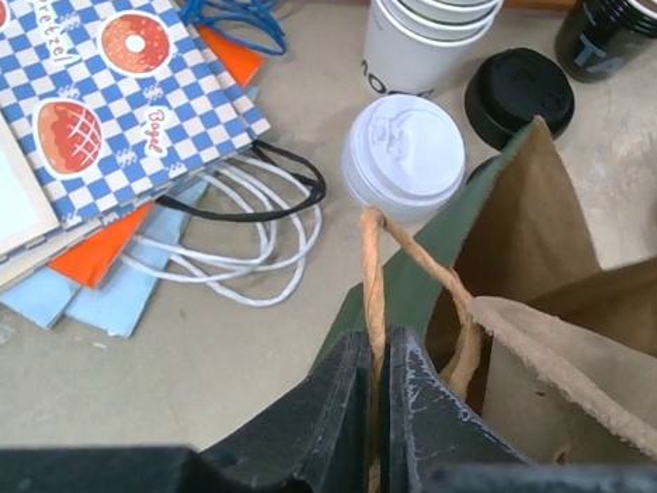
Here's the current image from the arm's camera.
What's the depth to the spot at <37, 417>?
approximately 16 inches
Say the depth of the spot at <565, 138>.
approximately 20 inches
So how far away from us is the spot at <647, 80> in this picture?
approximately 21 inches
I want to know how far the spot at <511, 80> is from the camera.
approximately 19 inches
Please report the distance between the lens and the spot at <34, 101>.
approximately 16 inches
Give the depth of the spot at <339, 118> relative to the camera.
approximately 19 inches
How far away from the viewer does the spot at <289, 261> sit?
approximately 17 inches
